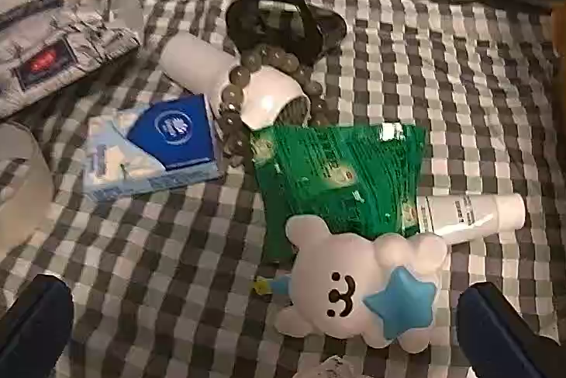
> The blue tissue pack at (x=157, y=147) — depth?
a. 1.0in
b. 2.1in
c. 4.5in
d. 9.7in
d
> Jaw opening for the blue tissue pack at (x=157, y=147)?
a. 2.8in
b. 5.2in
a
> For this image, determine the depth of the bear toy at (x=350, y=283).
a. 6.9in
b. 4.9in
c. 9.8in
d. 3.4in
a
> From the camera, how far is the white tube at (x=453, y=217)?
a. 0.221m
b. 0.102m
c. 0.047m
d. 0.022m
a
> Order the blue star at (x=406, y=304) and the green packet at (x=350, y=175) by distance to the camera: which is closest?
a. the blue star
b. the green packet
a
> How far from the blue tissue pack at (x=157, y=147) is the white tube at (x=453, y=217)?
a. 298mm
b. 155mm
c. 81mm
b
